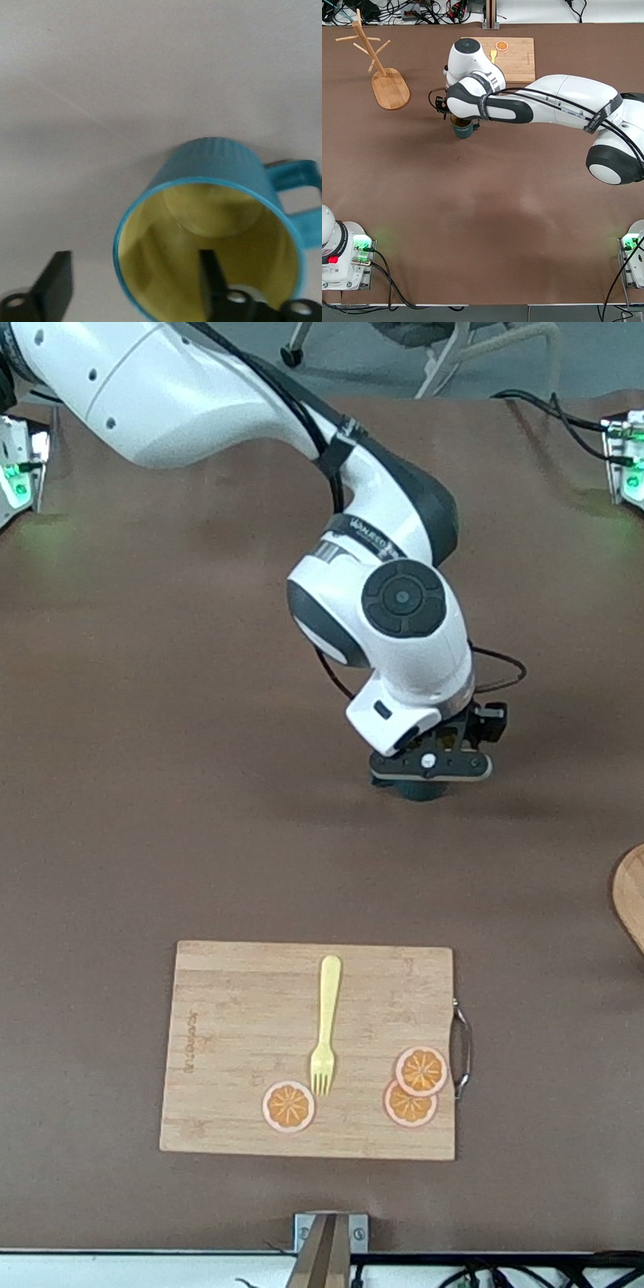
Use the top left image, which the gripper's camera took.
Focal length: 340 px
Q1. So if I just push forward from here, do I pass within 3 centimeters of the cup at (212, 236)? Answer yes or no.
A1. no

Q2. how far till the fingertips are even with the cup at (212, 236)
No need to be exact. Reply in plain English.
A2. For the fingertips to be even with the cup at (212, 236), the arm must advance 7 centimeters.

